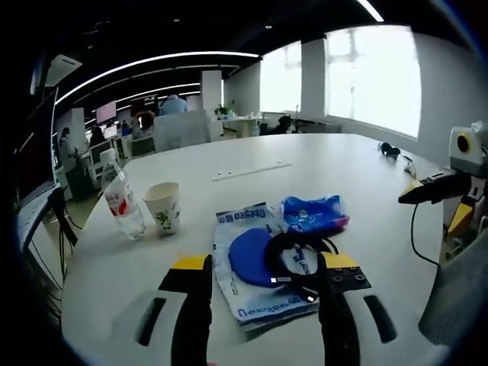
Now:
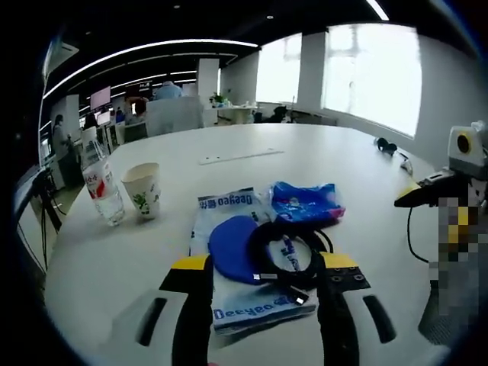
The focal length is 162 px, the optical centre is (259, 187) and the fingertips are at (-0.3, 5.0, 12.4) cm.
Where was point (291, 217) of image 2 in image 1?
[301, 228]
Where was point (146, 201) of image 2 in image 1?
[168, 218]
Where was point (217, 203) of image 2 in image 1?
[234, 217]
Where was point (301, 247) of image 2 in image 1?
[310, 254]
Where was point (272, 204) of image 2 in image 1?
[284, 218]
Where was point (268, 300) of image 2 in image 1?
[283, 299]
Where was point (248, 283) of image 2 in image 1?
[266, 286]
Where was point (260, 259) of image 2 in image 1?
[275, 265]
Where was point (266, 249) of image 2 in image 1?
[280, 257]
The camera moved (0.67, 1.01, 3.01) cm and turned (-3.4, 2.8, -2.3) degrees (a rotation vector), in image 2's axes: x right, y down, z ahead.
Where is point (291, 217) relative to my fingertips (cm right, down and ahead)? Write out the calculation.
Same point in image 1: (301, 228)
Lens distortion: small
Without the rotation = (301, 228) rotated by (3.4, -2.8, 2.3) degrees = (291, 219)
Disparity in y = 219 - 217 = 2 px, too small to triangulate
Depth ≈ 22.9 cm
Right of the camera ≈ 4.7 cm
Down from the camera ≈ 4.3 cm
Offset = (right, down, depth) - fingertips = (4.7, 4.3, 22.9) - (-0.3, 5.0, 12.4) = (5.0, -0.7, 10.5) cm
Is that point where the fingertips would close? no
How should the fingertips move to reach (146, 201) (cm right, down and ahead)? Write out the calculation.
Same point in image 1: (168, 218)
Lens distortion: too large to triangulate
Depth ≈ 21.3 cm
Right of the camera ≈ -18.1 cm
Down from the camera ≈ 2.2 cm
Offset = (right, down, depth) - fingertips = (-18.1, 2.2, 21.3) - (-0.3, 5.0, 12.4) = (-17.8, -2.8, 8.9) cm
Is that point where the fingertips would close? no
